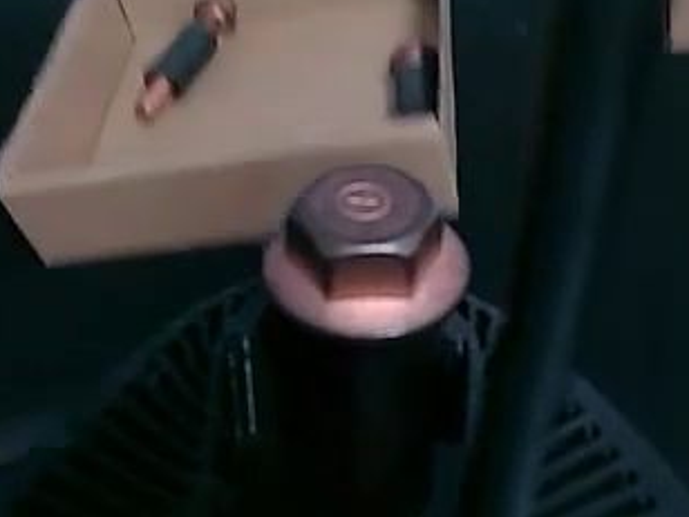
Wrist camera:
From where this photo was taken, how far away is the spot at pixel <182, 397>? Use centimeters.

roughly 10.6 cm

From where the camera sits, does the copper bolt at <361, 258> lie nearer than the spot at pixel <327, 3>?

yep

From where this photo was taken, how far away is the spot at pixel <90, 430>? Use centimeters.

roughly 9.8 cm

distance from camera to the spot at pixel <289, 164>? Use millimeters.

roughly 295 mm

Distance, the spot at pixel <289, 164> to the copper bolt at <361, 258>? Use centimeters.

roughly 19.1 cm

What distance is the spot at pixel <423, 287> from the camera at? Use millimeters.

roughly 112 mm

